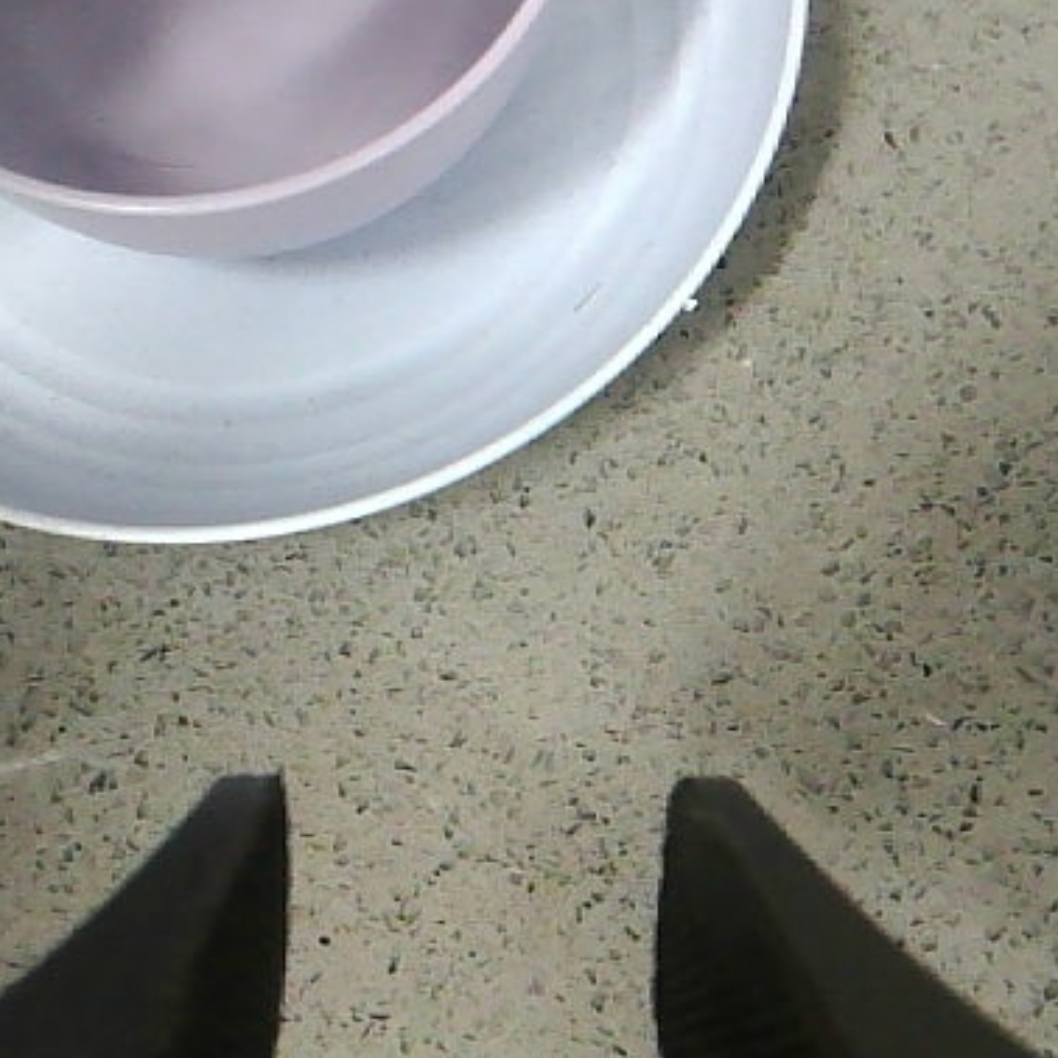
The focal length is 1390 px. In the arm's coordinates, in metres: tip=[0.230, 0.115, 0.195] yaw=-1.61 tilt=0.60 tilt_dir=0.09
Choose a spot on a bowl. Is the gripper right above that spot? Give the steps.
Bowl: at (188, 79)
Where the gripper would land: (531, 874)
Gap right in the picture ≈ -0.070 m
Gap up in the picture ≈ 0.155 m
Picture right, in the arm's axes = (cos(yaw), sin(yaw)) = (cos(-1.61), sin(-1.61)) = (-0.039, -0.999)
Picture up, in the arm's axes = (-sin(yaw), cos(yaw)) = (0.999, -0.039)
Move = gap right · picture right + gap up · picture up = -0.070 · (-0.039, -0.999) + 0.155 · (0.999, -0.039) = (0.158, 0.064) m
Goal = tip + move = (0.230, 0.115) + (0.158, 0.064) = (0.388, 0.179) m
Length of the move = √(0.158² + 0.064²) = 0.170 m
Lined up (within 0.02 m)? 0.170 ≥ 0.02, so no
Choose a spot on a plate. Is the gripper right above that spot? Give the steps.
Plate: at (51, 379)
Where the gripper would land: (531, 874)
Gap right in the picture ≈ -0.092 m
Gap up in the picture ≈ 0.089 m
Picture right, in the arm's axes = (cos(yaw), sin(yaw)) = (cos(-1.61), sin(-1.61)) = (-0.039, -0.999)
Picture up, in the arm's axes = (-sin(yaw), cos(yaw)) = (0.999, -0.039)
Move = gap right · picture right + gap up · picture up = -0.092 · (-0.039, -0.999) + 0.089 · (0.999, -0.039) = (0.092, 0.088) m
Goal = tip + move = (0.230, 0.115) + (0.092, 0.088) = (0.322, 0.203) m
Length of the move = √(0.092² + 0.088²) = 0.127 m
Lined up (within 0.02 m)? 0.127 ≥ 0.02, so no
